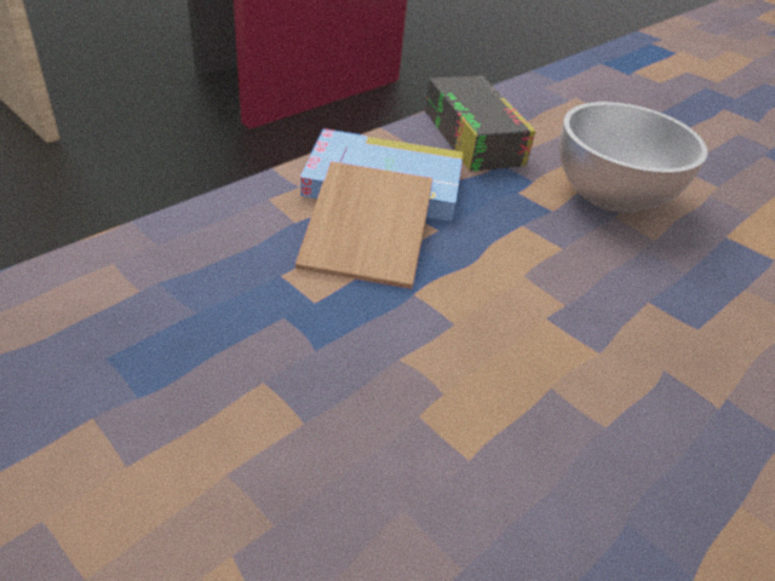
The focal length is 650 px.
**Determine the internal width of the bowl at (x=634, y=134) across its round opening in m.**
0.08

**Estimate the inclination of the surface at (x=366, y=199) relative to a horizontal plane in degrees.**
11

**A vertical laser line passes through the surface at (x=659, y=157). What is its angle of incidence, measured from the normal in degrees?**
64

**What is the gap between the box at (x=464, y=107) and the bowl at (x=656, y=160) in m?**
0.02

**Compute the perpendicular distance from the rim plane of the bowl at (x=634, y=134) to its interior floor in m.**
0.04

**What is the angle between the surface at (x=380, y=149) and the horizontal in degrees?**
0

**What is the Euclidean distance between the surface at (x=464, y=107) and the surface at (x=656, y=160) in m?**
0.13

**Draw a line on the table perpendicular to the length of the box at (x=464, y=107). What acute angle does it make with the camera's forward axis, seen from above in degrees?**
72

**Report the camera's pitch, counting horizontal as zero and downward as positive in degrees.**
41

